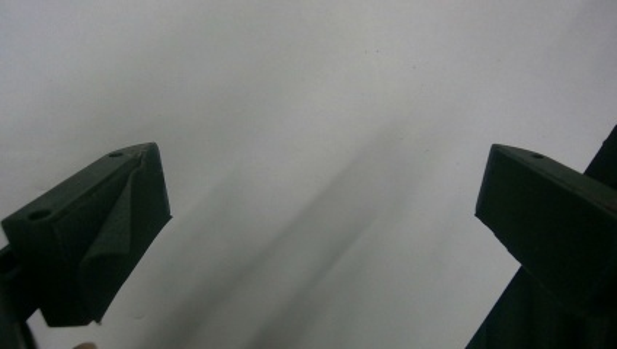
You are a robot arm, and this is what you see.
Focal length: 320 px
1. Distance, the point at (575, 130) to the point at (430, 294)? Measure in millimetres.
Looks like 116 millimetres.
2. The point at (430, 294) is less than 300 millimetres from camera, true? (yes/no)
yes
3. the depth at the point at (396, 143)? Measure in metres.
I'd say 0.139 metres.
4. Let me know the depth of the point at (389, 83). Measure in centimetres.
I'd say 14.0 centimetres.
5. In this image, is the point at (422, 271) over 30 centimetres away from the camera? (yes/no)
no
